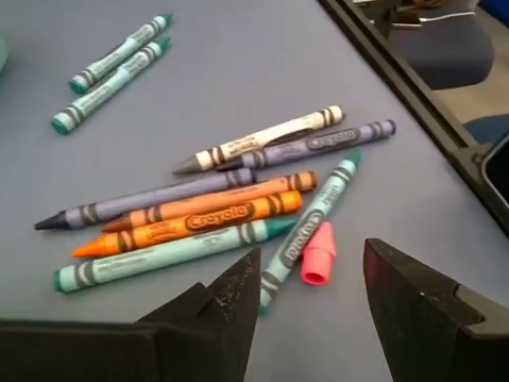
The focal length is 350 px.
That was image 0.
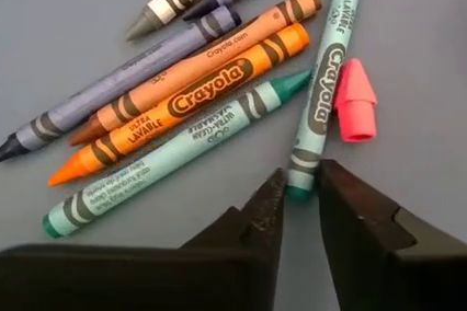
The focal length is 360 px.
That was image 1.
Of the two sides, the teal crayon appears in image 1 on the left.
